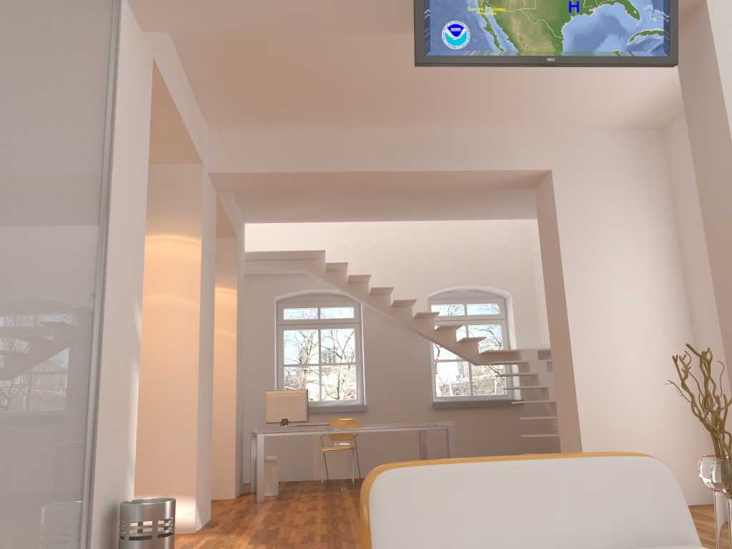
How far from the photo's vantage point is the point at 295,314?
11.5 metres

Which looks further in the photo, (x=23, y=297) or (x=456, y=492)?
(x=23, y=297)

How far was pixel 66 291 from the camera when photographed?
2524 mm

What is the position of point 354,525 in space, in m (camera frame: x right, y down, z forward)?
(-0.09, 1.94, 4.90)

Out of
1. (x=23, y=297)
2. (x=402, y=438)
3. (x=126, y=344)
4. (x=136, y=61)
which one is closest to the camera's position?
(x=23, y=297)

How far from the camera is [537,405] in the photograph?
9324 millimetres

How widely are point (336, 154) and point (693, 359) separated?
3.65 m

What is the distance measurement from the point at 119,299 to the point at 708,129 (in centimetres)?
327

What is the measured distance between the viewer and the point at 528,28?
3.27 m

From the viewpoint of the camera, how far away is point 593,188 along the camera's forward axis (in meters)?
5.87

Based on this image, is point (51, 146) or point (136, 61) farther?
point (136, 61)

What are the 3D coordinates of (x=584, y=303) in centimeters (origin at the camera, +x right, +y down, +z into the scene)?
(193, 26, 561)

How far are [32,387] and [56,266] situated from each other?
48 centimetres

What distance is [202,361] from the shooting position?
207 inches

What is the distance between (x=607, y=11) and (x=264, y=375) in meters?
7.07

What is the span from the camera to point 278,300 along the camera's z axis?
9743 millimetres

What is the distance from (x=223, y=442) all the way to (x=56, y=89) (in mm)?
5313

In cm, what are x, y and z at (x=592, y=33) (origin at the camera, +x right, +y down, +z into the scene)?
(118, -125, 329)

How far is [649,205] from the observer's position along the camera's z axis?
19.3ft

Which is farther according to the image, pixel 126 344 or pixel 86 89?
pixel 126 344

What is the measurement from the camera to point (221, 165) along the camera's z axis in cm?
569

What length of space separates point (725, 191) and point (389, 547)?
2.79 meters

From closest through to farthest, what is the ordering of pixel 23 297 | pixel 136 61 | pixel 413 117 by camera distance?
pixel 23 297
pixel 136 61
pixel 413 117
